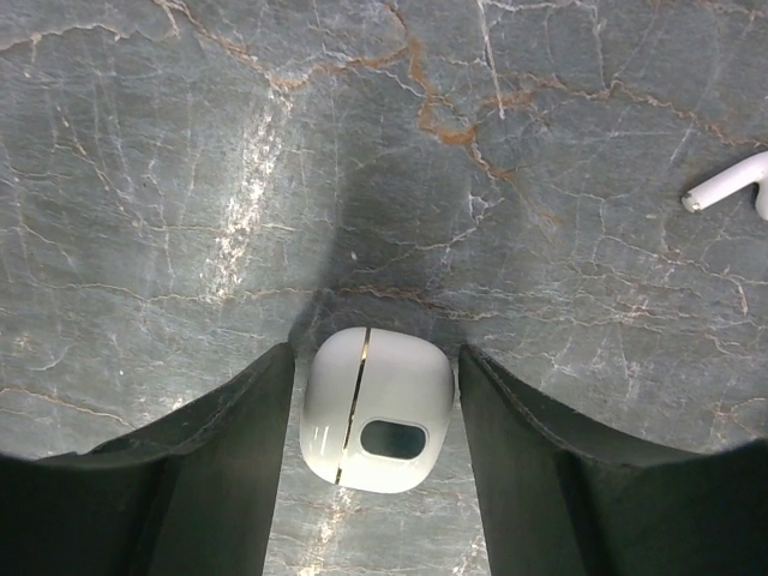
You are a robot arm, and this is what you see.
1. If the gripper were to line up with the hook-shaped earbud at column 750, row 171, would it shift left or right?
right
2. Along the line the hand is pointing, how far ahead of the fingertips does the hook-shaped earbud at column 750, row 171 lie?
2.2 cm
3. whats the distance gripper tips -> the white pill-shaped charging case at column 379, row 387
1.5 cm
